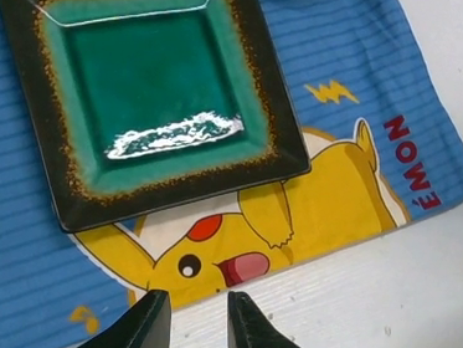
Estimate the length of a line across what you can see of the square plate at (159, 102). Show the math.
Actual span ≈ 20.5 cm
Edges: (29, 104), (269, 37)
Span in pixels = √((269 − 29)² + (104 − 37)²) = 249 px
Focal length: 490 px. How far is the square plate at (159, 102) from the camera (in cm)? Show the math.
Depth = focal length × actual span / span in pixels = 490 × 20.5 / 249 = 40.3 cm
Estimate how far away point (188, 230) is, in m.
0.386
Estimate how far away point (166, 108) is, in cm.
38.9
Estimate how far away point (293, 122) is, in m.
0.405
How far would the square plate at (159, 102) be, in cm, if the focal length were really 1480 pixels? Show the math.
Depth = focal length × actual span / span in pixels = 1480 × 20.5 / 249 = 121.8 cm
